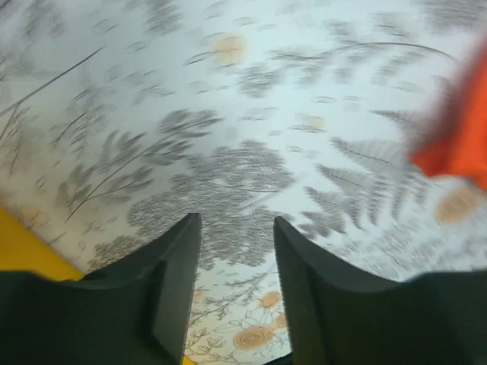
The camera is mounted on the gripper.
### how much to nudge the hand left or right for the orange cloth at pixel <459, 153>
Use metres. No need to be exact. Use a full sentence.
The left/right displacement of the orange cloth at pixel <459, 153> relative to the tool tip is 0.13 m right.

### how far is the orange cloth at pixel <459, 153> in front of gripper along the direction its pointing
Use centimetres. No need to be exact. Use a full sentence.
To be level with the orange cloth at pixel <459, 153>, the gripper must still advance 5 cm.

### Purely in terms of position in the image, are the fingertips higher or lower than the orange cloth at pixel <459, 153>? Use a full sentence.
The fingertips are lower in the image.

